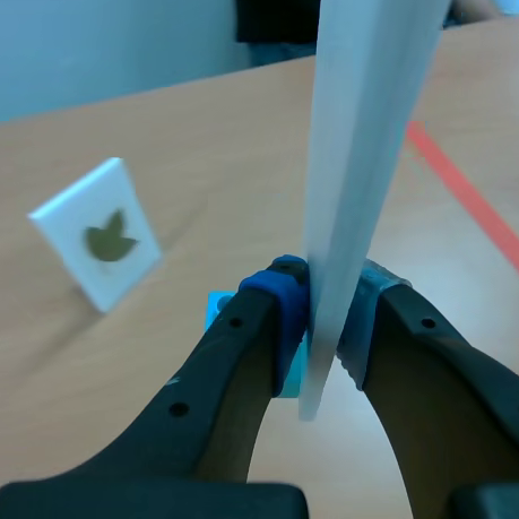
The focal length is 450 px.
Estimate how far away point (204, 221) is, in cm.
36.3
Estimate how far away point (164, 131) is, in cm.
44.5
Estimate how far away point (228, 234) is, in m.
0.351
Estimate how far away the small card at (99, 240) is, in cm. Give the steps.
Physical span ≈ 6.2 cm
Edges: (64, 265), (142, 210)
Apparent span = √((142 − 64)² + (265 − 210)²) = 95 px
Depth = focal length × physical span ÷ apparent span = 450 × 6.2 ÷ 95 = 29.4 cm
